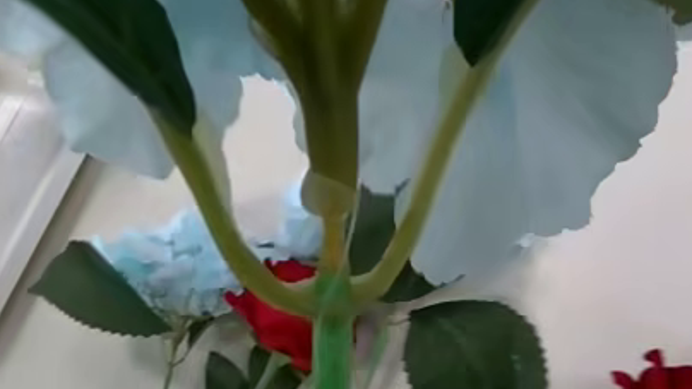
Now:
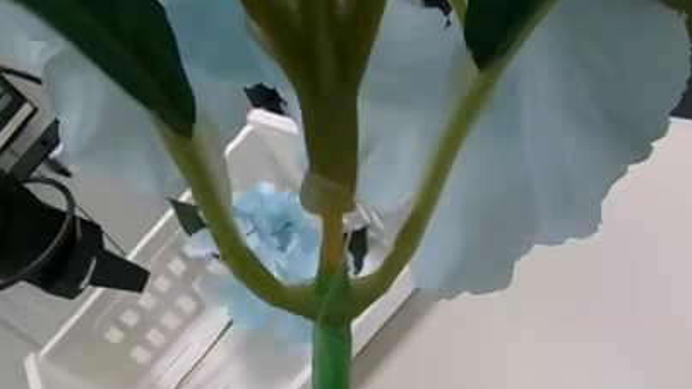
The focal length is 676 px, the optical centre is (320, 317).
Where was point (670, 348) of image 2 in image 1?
[281, 113]
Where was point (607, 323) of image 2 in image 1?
[242, 108]
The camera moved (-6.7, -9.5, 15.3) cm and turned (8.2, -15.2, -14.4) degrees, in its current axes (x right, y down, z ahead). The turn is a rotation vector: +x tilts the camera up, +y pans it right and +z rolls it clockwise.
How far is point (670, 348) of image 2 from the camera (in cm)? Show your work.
Same point in image 1: (281, 113)
Lens distortion: small
Without the rotation = (281, 113) rotated by (-8.2, 15.2, 14.4) degrees = (500, 229)
Disparity in x = 500 - 670 = -170 px
Pixels from centre = 500 - 320 = 180 px
Depth = (focal length · move right - pixels from centre · move ahead) / disparity = (676 · (-6.7) - 180 · 15.3) / (-170) = (-4529.2 - 2754) / (-170) = -7283.2 / (-170) = 42.8 cm
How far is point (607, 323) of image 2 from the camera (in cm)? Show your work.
Same point in image 1: (242, 108)
Lens distortion: small
Without the rotation = (242, 108) rotated by (-8.2, 15.2, 14.4) degrees = (462, 218)
Disparity in x = 462 - 607 = -145 px
Pixels from centre = 462 - 320 = 142 px
Depth = (focal length · move right - pixels from centre · move ahead) / disparity = (676 · (-6.7) - 142 · 15.3) / (-145) = (-4529.2 - 2172.6) / (-145) = -6701.8 / (-145) = 46.2 cm
